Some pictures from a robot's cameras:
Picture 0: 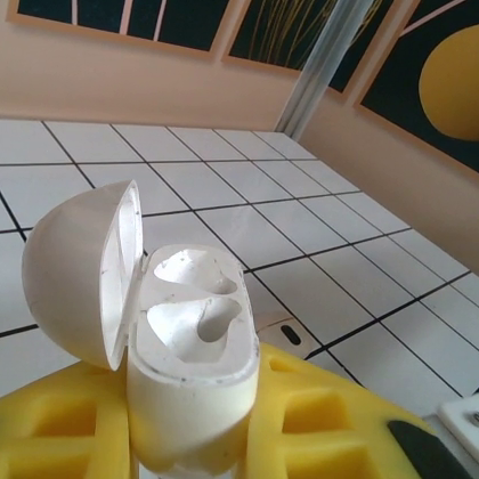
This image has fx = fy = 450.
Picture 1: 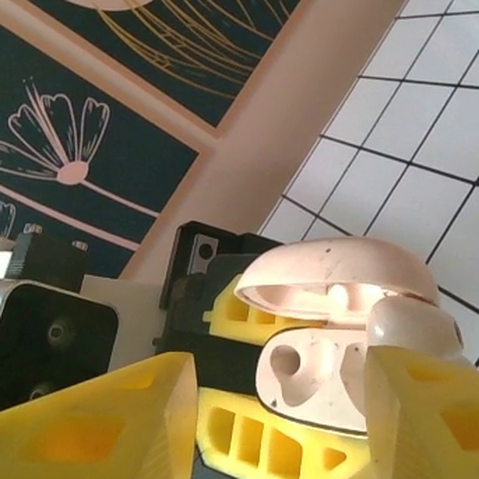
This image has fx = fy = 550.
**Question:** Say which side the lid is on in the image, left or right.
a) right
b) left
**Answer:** a

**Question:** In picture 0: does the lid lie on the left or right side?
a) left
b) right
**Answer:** a

